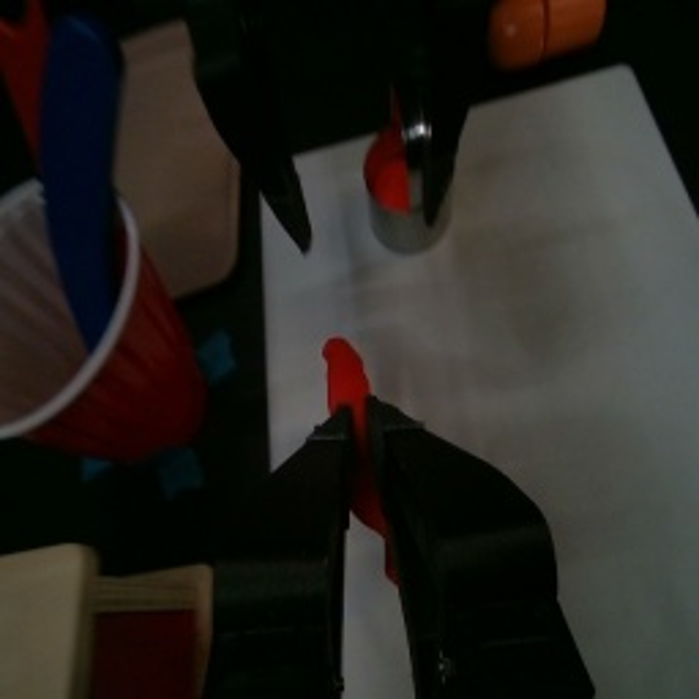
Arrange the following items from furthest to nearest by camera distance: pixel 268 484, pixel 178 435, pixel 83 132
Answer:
pixel 178 435 > pixel 83 132 > pixel 268 484

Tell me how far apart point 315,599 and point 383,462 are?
1.98 inches

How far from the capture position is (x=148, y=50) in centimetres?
38.0

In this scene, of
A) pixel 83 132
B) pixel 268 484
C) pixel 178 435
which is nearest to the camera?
pixel 268 484

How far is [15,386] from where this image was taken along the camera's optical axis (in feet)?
0.637

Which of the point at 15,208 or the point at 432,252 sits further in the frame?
the point at 432,252

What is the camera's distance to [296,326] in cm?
26.9

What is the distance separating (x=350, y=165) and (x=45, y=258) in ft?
0.624

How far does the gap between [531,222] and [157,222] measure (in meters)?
0.263

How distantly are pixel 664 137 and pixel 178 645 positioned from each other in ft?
1.185

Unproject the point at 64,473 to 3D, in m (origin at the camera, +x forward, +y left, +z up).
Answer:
(0.266, 0.182, -0.056)

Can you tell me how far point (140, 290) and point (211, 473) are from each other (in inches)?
4.04

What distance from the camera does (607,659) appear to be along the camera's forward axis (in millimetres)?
192

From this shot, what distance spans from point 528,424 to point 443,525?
0.174 m

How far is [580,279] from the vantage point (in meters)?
0.251

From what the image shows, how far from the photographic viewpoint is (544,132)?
0.940 feet

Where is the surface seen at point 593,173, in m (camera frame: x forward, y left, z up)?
(0.271, -0.155, 0.088)

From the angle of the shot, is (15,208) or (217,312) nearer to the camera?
(15,208)

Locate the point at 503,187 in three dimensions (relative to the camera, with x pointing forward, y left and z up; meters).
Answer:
(0.278, -0.099, 0.083)

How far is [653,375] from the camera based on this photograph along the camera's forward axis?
0.748 ft

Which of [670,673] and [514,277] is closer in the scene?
[670,673]

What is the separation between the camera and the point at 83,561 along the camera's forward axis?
5.57 inches

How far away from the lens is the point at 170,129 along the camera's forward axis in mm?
345
